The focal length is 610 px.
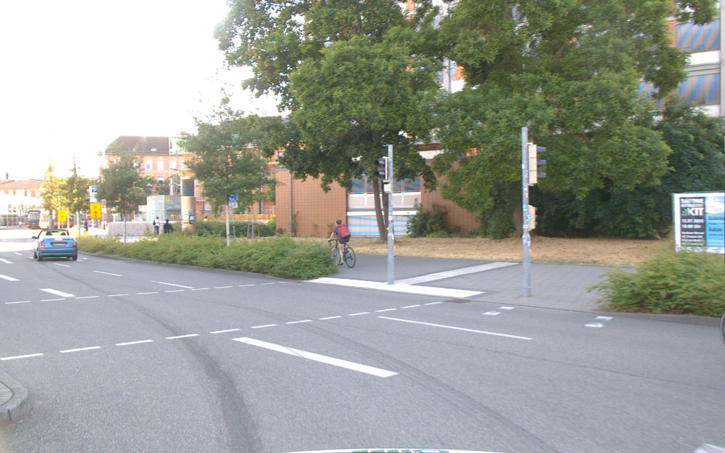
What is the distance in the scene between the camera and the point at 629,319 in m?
10.2

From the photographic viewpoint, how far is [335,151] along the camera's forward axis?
85.0 ft

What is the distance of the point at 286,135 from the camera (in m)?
26.6

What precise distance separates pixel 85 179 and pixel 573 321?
124ft

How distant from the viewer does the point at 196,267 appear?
74.1ft

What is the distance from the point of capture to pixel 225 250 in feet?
74.1

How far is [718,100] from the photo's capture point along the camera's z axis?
140 ft

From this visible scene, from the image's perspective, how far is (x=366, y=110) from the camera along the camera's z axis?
69.2 feet

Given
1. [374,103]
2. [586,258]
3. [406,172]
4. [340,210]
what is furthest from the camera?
[340,210]

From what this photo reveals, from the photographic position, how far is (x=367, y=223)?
4190cm

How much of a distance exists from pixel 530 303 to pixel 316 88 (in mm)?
12600

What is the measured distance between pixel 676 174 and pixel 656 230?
244 centimetres

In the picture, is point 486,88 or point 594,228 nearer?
point 486,88

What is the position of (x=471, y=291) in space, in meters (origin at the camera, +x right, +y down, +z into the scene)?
(2.37, 1.50, 14.02)

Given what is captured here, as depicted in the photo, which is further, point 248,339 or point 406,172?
point 406,172

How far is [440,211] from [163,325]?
29.9 m

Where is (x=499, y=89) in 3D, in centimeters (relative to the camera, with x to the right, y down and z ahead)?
(467, -454, 2174)

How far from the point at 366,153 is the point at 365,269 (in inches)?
223

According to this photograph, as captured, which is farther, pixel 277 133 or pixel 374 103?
pixel 277 133

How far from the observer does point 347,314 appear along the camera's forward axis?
10.9 metres

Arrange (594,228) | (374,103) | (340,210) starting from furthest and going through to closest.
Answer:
(340,210)
(594,228)
(374,103)

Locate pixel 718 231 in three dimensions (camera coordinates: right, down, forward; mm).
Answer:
(10475, 237, 18271)

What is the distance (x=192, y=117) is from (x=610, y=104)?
47.7ft
